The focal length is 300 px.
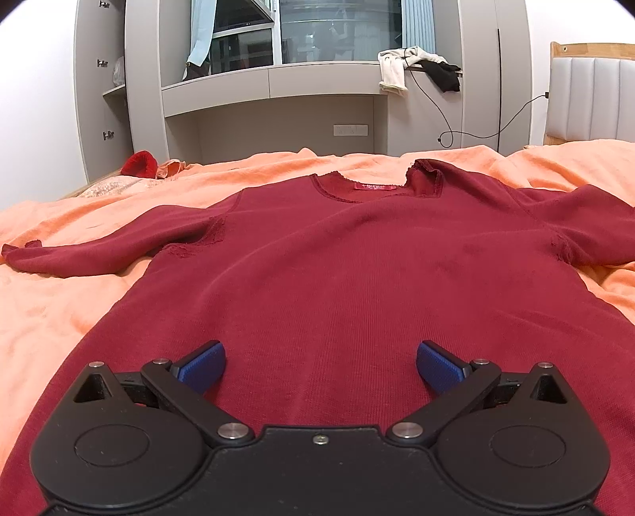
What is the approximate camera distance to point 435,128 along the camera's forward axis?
1563 millimetres

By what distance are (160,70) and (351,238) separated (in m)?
1.970

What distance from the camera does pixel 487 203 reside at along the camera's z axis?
330 mm

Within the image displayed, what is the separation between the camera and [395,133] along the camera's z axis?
1.599 meters

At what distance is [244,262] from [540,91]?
2204 millimetres

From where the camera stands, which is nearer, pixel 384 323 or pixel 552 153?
pixel 384 323

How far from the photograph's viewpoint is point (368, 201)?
32.8 cm

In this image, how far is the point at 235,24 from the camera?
1712 millimetres

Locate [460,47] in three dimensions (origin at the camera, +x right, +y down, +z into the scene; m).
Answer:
(0.852, -1.400, 1.296)

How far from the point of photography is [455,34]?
128.7cm

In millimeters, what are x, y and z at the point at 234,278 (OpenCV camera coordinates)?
(-66, 3, 218)

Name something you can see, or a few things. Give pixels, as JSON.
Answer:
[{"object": "orange bedspread", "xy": [59, 309]}]

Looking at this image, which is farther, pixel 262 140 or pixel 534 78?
pixel 262 140

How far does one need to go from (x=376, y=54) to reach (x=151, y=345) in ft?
8.962

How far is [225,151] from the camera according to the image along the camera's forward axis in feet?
7.029

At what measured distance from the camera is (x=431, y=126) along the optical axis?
1558mm

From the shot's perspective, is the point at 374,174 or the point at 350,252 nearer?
the point at 350,252

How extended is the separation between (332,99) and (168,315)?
222.0cm
